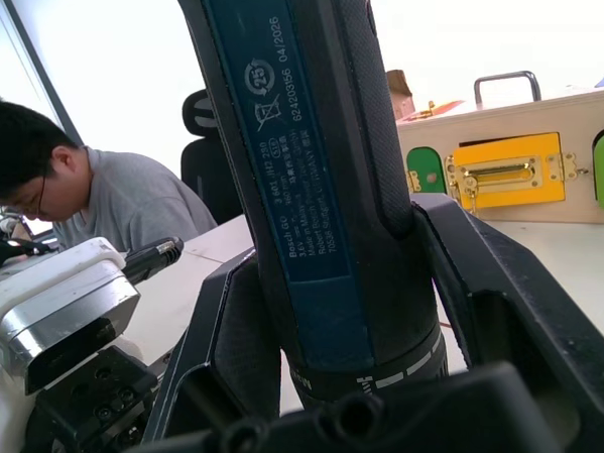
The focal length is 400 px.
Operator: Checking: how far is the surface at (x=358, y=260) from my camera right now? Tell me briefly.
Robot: The camera is 7.1 cm from the surface at (x=358, y=260).
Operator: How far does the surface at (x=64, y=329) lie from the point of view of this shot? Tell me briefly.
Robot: That's 12.5 cm.
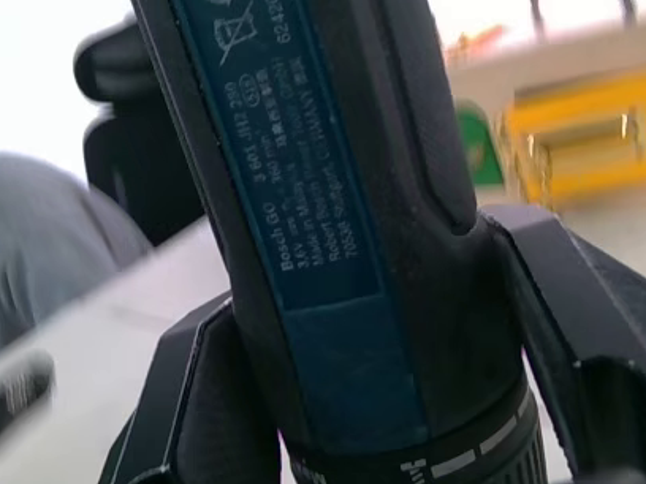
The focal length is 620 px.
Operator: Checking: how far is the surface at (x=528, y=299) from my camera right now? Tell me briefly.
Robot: The camera is 6.7 cm from the surface at (x=528, y=299).
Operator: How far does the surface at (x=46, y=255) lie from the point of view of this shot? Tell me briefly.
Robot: That's 89.2 cm.
